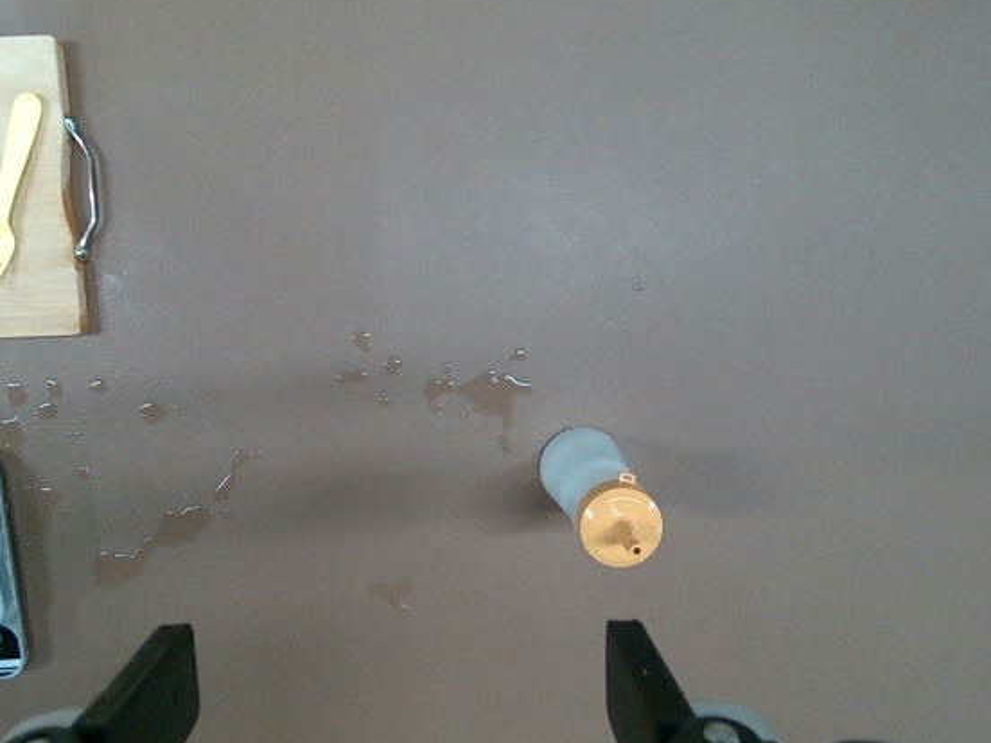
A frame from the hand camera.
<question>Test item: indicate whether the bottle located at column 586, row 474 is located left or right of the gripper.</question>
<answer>I'm going with right.</answer>
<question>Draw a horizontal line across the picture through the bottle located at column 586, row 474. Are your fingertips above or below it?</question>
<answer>In the picture, the fingertips are below the bottle located at column 586, row 474.</answer>
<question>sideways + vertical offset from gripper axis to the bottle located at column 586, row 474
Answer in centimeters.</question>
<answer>Shift 11.0 centimeters to the right and 4.7 centimeters down.</answer>
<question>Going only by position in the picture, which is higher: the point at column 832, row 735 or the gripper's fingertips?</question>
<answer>The gripper's fingertips are higher in the picture.</answer>
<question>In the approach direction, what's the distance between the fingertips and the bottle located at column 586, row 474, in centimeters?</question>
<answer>Something like 32.4 centimeters.</answer>
